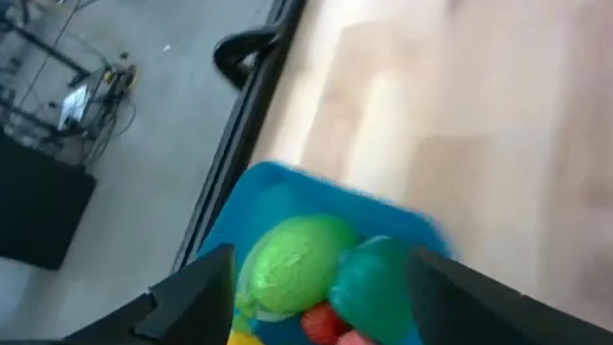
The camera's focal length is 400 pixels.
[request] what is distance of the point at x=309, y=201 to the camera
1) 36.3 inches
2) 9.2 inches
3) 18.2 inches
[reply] 2) 9.2 inches
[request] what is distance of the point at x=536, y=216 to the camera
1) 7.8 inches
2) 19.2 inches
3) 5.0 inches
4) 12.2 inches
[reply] 1) 7.8 inches
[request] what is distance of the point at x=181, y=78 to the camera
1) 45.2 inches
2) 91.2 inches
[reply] 2) 91.2 inches
